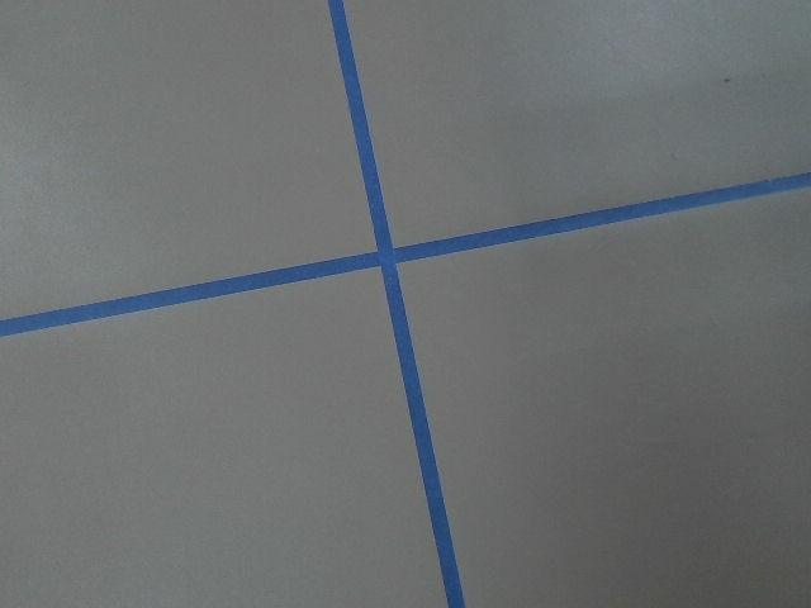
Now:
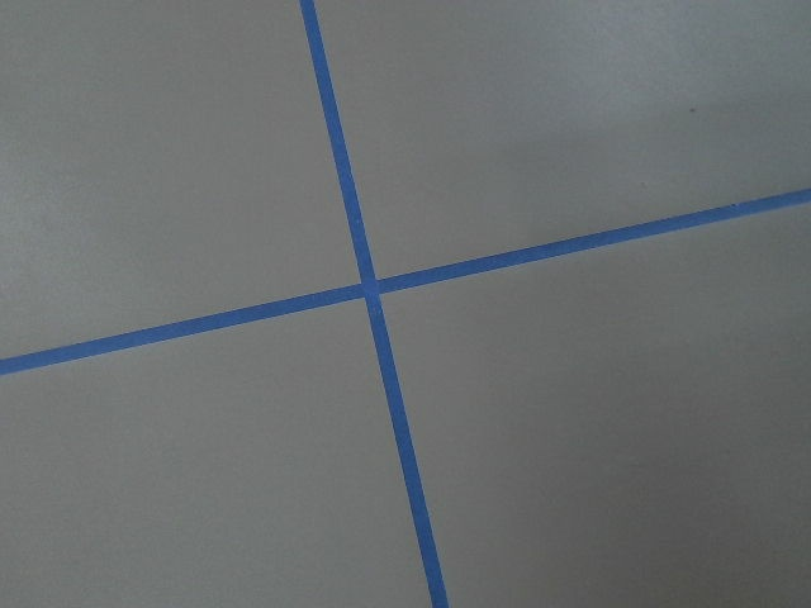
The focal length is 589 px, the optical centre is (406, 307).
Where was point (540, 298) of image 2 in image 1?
[564, 272]
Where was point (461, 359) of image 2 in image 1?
[480, 333]
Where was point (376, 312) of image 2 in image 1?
[393, 281]
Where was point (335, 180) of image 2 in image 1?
[352, 142]
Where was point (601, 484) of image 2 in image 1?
[621, 466]
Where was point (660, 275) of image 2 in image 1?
[689, 251]
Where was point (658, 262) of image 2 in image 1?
[687, 238]
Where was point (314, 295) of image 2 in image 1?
[329, 262]
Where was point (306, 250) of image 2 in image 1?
[320, 215]
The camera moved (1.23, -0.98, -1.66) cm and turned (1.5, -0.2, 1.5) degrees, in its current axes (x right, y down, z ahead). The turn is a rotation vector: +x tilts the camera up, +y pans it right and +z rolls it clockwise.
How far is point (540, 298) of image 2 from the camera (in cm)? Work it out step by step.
Match in image 1: (564, 272)
Lens distortion: small
Corrected for the turn = (564, 272) rotated by (-1.5, 0.2, -1.5) degrees = (565, 283)
Parallax in x = 565 - 540 = 25 px
Pixels from centre = 565 - 406 = 159 px
Depth = (focal length * move right - pixels from centre * move ahead) / parallax = (589 * 1.23 - 159 * (-1.66)) / 25 = (724.47 - (-263.94)) / 25 = 988.41 / 25 = 39.5 cm
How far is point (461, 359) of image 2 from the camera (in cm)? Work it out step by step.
Match in image 1: (480, 333)
Lens distortion: small
Corrected for the turn = (480, 333) rotated by (-1.5, 0.2, -1.5) degrees = (483, 347)
Parallax in x = 483 - 461 = 22 px
Pixels from centre = 483 - 406 = 77 px
Depth = (focal length * move right - pixels from centre * move ahead) / parallax = (589 * 1.23 - 77 * (-1.66)) / 22 = (724.47 - (-127.82)) / 22 = 852.29 / 22 = 38.7 cm
